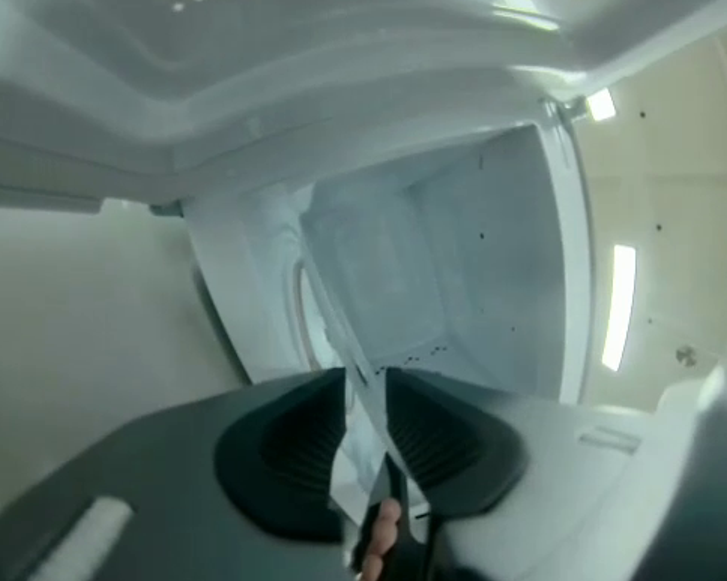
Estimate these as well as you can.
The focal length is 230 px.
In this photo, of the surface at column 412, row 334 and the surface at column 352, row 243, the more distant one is the surface at column 412, row 334.
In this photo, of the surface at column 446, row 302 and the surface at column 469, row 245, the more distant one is the surface at column 446, row 302.
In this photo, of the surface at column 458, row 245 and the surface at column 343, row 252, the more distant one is the surface at column 343, row 252.
